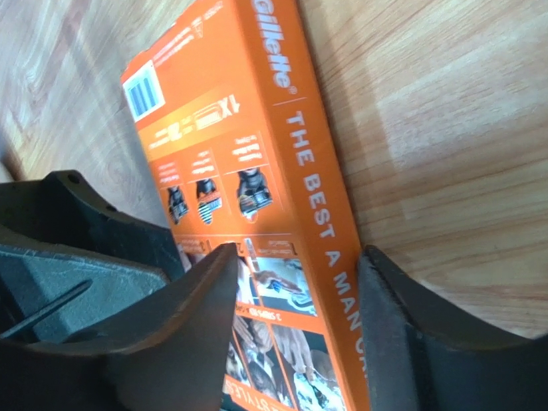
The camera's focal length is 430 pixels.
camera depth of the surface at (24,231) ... 23.2 cm.
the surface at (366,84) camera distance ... 13.3 cm.
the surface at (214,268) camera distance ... 12.1 cm.
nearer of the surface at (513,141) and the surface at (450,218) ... The surface at (513,141).
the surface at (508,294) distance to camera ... 11.9 cm.
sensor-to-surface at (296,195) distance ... 13.4 cm.
